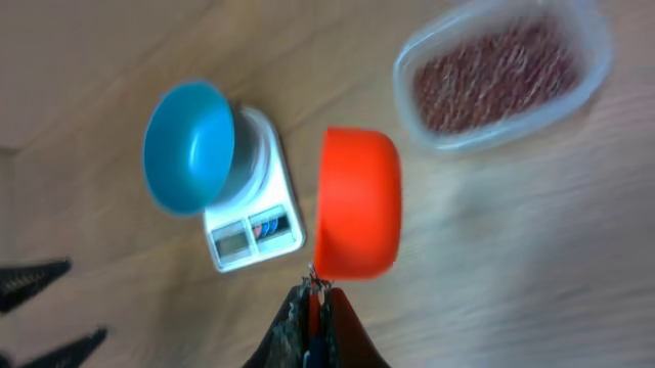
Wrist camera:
What's the distance to the blue bowl from the camera position? Roughly is fine. Write numbers in words. If it isn't there, say "n/a". -> Nineteen inches.
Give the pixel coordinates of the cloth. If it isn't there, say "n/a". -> n/a
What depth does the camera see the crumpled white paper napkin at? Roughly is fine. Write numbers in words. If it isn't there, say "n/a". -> n/a
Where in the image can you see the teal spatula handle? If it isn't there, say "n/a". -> n/a
How far is the white scale from where the picture was taken? Roughly is fine. Write numbers in words. If it isn't there, say "n/a". -> Eighteen inches.
Distance from camera: which is greater, the spot at pixel (554, 189) or the spot at pixel (55, 151)? -> The spot at pixel (55, 151).
Is the beans at less than 8.2 inches from the camera? Reply YES or NO. If it isn't there, say "n/a". -> NO.
